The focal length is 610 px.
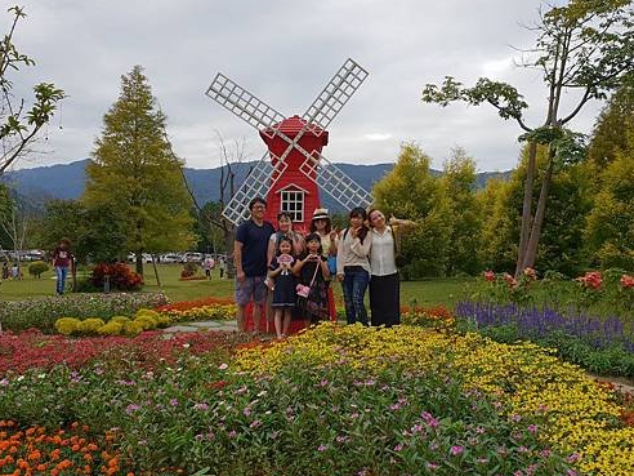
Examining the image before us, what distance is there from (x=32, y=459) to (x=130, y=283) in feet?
50.5

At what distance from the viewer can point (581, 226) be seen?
20.5 metres

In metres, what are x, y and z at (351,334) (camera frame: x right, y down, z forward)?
(0.36, 1.03, 6.45)

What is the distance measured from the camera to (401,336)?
6.35 m

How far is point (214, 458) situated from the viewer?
352 cm

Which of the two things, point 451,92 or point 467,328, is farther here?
point 451,92

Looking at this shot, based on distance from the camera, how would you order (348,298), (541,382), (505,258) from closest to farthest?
(541,382)
(348,298)
(505,258)

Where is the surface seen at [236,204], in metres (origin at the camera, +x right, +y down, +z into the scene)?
(-1.51, -0.63, 11.37)

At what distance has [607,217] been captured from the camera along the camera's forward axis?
59.7 ft

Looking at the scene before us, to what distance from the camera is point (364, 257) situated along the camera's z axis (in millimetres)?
7232

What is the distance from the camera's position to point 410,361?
4.98 m

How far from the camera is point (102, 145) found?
87.6 ft

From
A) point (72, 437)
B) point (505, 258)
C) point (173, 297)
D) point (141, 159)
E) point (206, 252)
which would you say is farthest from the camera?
point (206, 252)

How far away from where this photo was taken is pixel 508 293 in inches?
342

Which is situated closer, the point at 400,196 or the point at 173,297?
the point at 173,297

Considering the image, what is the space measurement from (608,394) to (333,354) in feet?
7.59

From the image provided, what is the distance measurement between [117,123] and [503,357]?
2450 cm

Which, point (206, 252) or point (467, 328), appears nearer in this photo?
point (467, 328)

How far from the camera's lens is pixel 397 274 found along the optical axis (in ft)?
24.4

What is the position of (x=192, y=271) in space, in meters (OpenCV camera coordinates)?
(-6.85, 1.85, 33.25)

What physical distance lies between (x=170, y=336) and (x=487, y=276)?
14.9ft

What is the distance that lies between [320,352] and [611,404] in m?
2.36

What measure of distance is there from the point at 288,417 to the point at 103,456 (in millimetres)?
1146
